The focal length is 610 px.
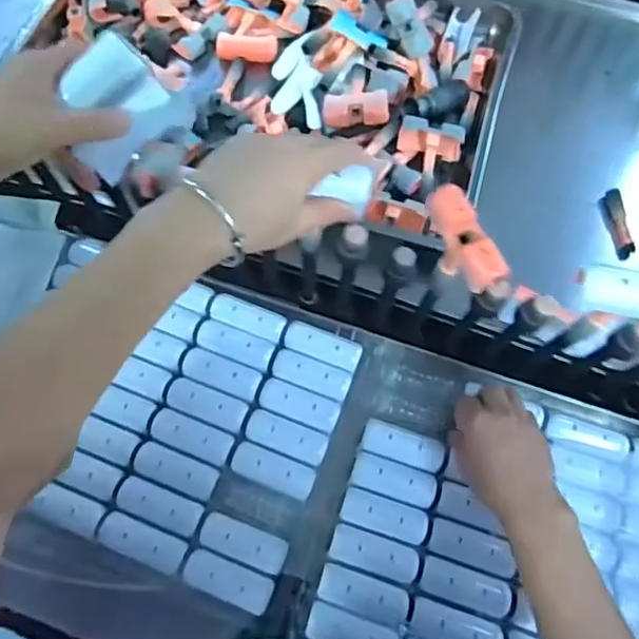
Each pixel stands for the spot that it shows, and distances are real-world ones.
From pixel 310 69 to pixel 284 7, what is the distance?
114 millimetres

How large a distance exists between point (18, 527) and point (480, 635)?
41.3 cm

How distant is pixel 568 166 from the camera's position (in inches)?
42.15

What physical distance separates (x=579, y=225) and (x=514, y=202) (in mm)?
127

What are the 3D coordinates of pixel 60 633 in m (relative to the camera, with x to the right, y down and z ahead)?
(-0.244, 0.290, 0.602)

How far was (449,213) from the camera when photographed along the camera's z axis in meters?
0.409

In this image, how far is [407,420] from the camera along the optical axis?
0.581 meters

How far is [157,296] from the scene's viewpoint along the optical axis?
34.2cm

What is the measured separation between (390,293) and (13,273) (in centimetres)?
36.8

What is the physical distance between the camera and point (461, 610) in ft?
1.746

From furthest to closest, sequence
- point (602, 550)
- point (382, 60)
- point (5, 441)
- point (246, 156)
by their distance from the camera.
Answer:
1. point (382, 60)
2. point (602, 550)
3. point (246, 156)
4. point (5, 441)

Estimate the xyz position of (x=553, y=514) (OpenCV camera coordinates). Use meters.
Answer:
(0.169, 0.137, 0.457)

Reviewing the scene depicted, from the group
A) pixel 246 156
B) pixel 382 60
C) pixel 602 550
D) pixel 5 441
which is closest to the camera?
pixel 5 441

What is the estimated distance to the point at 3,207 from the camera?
59.9cm

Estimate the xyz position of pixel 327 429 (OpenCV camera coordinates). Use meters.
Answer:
(0.007, 0.098, 0.577)

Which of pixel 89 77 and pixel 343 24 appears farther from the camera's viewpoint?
pixel 343 24

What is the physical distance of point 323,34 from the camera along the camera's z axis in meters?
0.744

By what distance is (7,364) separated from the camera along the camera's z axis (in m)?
0.316

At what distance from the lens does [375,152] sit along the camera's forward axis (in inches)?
27.49

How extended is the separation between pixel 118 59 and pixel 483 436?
39.0cm

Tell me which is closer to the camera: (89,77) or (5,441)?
(5,441)

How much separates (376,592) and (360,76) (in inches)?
22.57

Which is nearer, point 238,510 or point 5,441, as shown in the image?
point 5,441
